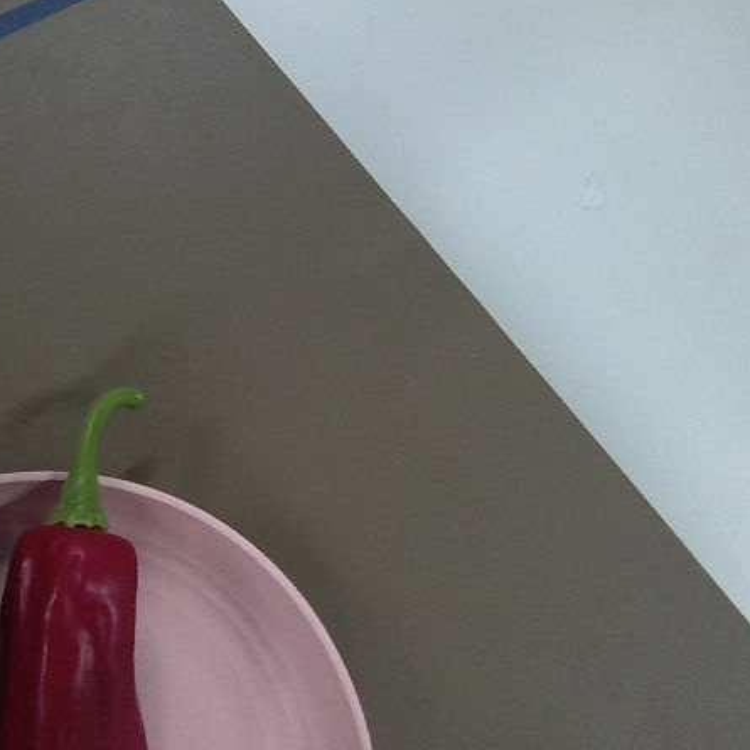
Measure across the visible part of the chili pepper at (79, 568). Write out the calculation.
Physical span ≈ 3.4 cm
Opposite edges: (9, 568), (137, 568)
Apparent span = 137 - 9 = 128 px
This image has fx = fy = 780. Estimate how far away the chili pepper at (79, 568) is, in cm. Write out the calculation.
Distance = focal length × physical span / apparent span = 780 × 3.4 / 128 = 20.7 cm
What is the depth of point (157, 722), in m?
0.24
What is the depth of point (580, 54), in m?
0.44
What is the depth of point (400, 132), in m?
0.41
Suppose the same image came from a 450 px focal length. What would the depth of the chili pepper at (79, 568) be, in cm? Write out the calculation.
Distance = focal length × physical span / apparent span = 450 × 3.4 / 128 = 12.0 cm
